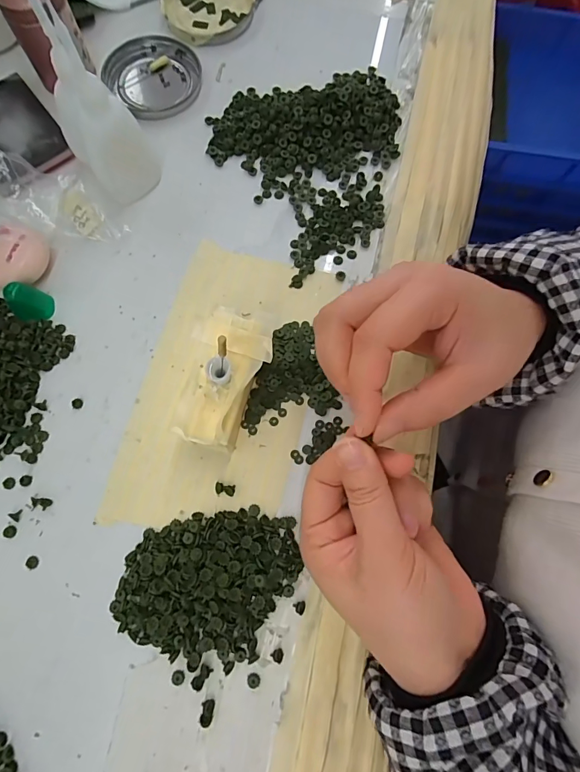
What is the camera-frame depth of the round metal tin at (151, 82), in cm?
34.0
